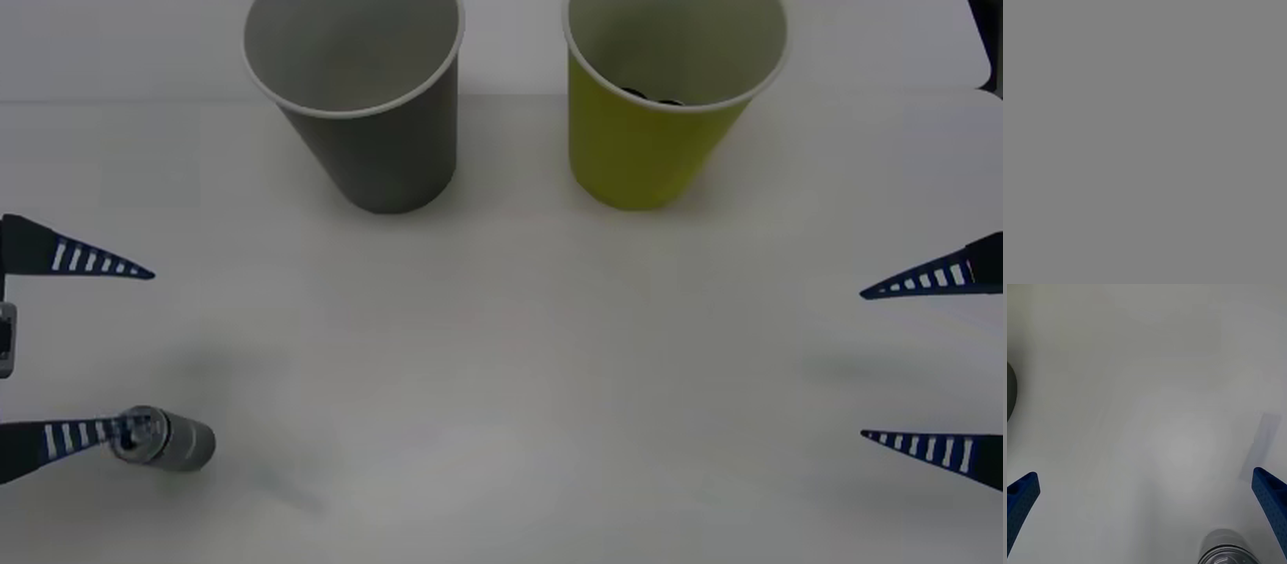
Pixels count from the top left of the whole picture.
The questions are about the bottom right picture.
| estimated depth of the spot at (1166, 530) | 0.324 m |
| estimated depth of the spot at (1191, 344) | 0.363 m |
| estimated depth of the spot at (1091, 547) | 0.337 m |
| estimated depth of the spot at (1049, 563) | 0.345 m |
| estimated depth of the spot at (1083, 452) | 0.365 m |
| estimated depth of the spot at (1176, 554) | 0.316 m |
